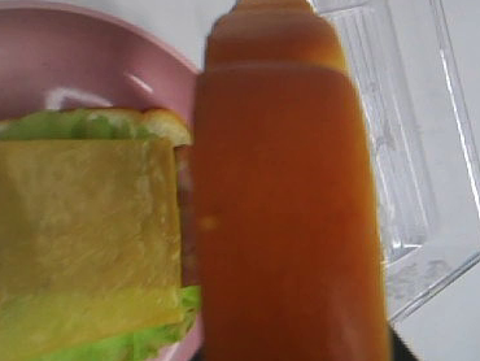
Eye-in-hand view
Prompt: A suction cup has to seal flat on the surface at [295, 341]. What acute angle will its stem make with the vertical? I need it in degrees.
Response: 40

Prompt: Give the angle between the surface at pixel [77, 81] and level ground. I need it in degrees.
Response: 24

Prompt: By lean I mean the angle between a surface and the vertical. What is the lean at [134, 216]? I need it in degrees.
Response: 83

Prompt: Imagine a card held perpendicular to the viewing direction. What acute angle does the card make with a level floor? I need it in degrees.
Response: 37

